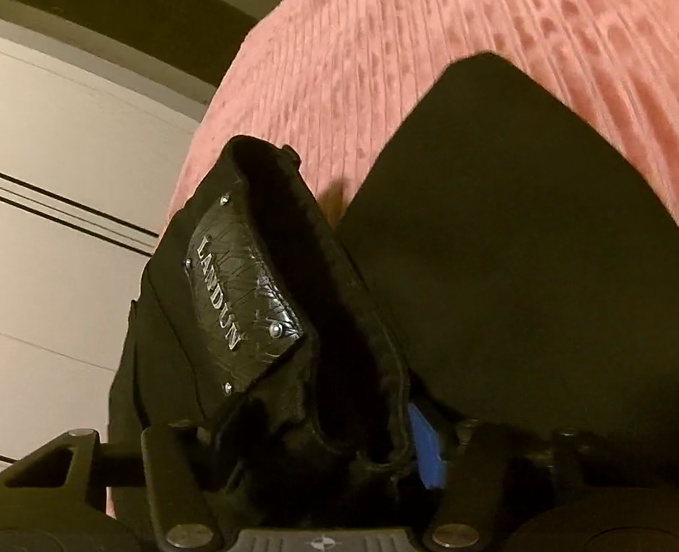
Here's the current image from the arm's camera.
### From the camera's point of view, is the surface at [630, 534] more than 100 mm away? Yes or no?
No

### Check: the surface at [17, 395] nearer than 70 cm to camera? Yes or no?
No

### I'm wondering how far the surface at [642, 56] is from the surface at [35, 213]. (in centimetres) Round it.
About 140 cm

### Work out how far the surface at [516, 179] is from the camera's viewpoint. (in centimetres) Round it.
About 14 cm

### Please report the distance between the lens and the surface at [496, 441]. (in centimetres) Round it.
About 8 cm

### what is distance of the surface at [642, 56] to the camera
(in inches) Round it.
About 4 in

